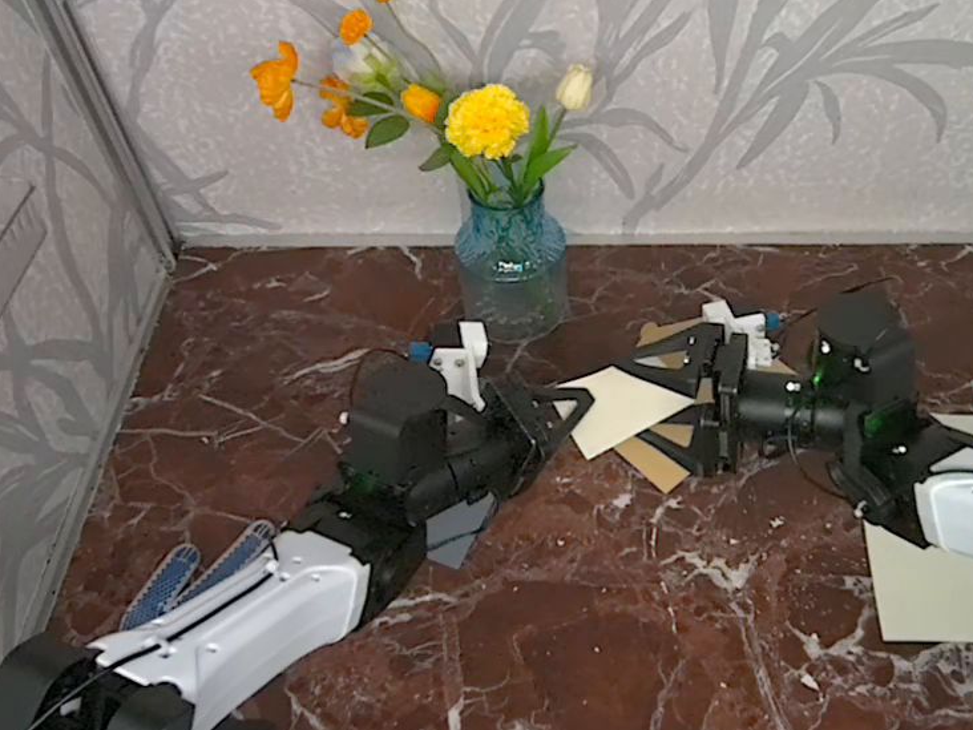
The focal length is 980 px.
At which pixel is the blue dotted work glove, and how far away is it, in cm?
(180, 563), 95.0 cm
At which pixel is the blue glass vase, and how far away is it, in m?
(512, 261), 1.054 m
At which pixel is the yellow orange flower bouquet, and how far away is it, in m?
(487, 133), 0.892 m
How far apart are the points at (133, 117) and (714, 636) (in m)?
0.85
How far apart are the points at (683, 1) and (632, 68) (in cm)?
9.7
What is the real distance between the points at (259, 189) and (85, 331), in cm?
26.1
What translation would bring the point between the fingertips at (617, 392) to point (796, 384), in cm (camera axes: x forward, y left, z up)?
-5.2, -13.4, 1.0
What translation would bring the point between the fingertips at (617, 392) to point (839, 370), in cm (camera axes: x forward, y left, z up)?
-10.9, -15.2, 2.3
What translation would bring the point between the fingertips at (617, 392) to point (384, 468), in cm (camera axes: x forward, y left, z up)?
-13.5, 16.0, -4.2
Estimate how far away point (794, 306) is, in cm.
116.9
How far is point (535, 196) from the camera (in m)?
1.02
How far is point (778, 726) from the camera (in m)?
0.86
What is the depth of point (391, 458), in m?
0.65
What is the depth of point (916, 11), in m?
1.04
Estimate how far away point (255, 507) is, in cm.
100.2
